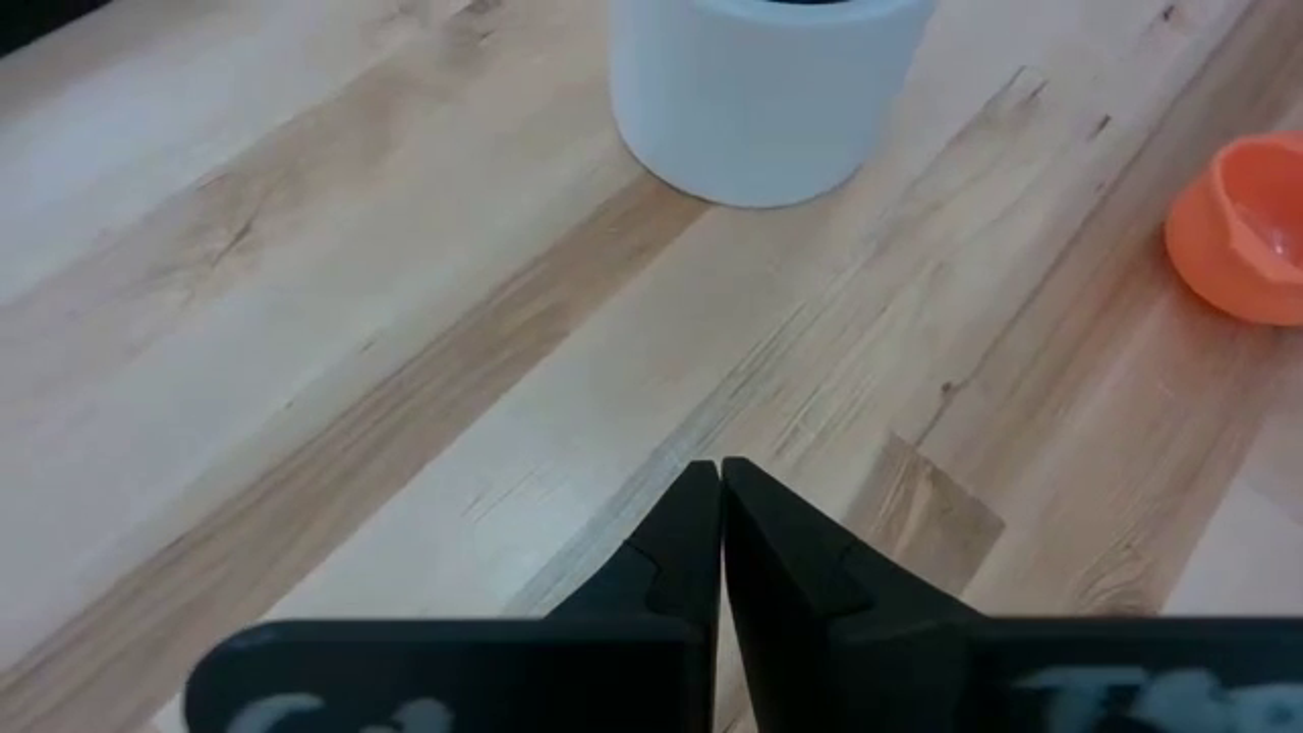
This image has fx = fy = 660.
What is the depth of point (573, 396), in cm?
19.3
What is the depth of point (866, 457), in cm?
19.0
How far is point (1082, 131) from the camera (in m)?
0.244
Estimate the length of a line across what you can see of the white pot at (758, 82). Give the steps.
Real size ≈ 8.7 cm
Edge pixels: (613, 103), (888, 103)
Size in pixels = 888 - 613 = 275 px
